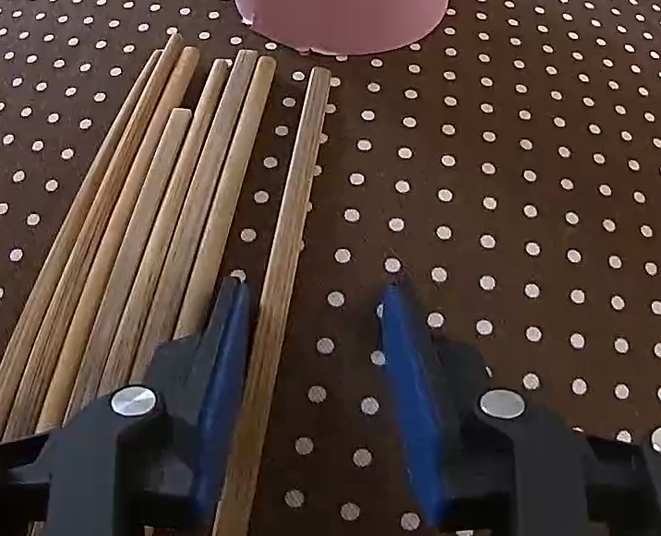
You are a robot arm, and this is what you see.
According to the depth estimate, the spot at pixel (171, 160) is 5.8 inches from the camera.
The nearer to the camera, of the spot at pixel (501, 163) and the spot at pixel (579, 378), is the spot at pixel (579, 378).
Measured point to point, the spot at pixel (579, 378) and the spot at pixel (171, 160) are 4.7 inches apart.
